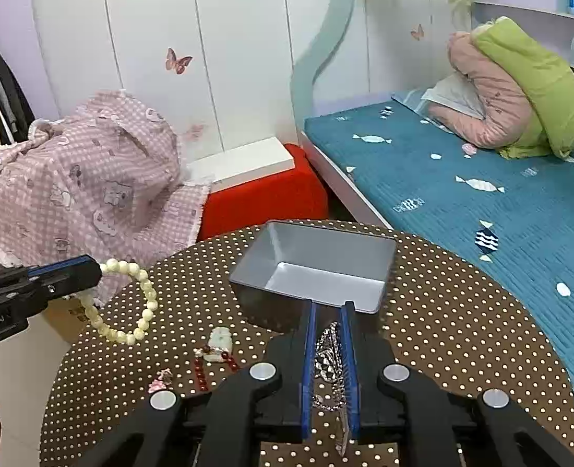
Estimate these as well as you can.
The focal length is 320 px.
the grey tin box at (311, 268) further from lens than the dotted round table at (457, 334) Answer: yep
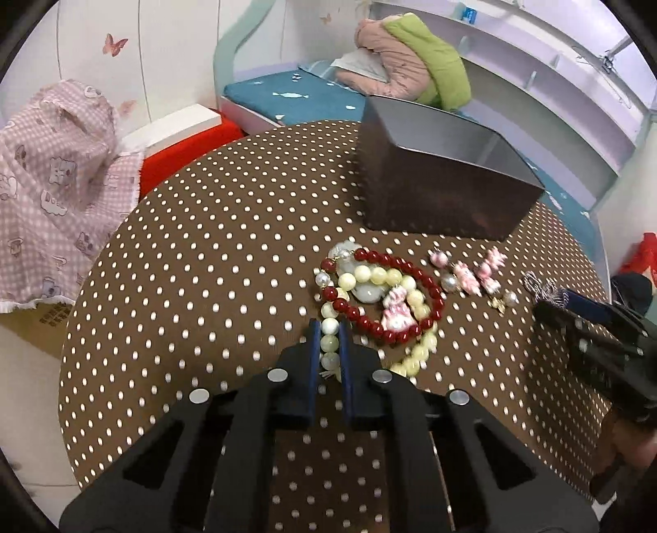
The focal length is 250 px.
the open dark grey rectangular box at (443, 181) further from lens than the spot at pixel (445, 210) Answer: nope
